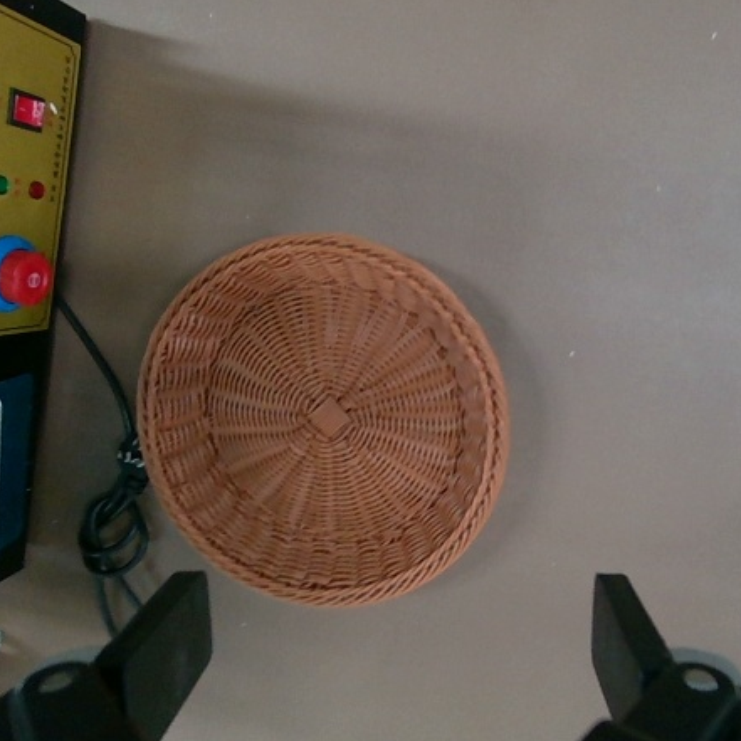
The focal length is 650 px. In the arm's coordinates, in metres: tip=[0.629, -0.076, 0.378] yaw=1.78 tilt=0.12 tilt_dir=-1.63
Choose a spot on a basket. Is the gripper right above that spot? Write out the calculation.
Basket: pixel (325, 425)
Going straight down, the gripper lands at: (486, 389)
Offset right in the image ~ -0.135 m
Offset up in the image ~ -0.039 m
Image right, in the arm's axes = (cos(yaw), sin(yaw)) = (cos(1.78), sin(1.78)) = (-0.208, 0.978)
Image up, in the arm's axes = (-sin(yaw), cos(yaw)) = (-0.978, -0.208)
Move = offset right * image right + offset up * image up = -0.135 * (-0.208, 0.978) + (-0.039) * (-0.978, -0.208) = (0.066, -0.124) m
New position = tip + move = (0.629, -0.076) + (0.066, -0.124) = (0.695, -0.200) m
Length of the move = sqrt(0.066**2 + (-0.124)**2) = 0.140 m
Lined up (within 0.02 m)? 0.140 >= 0.02, so no
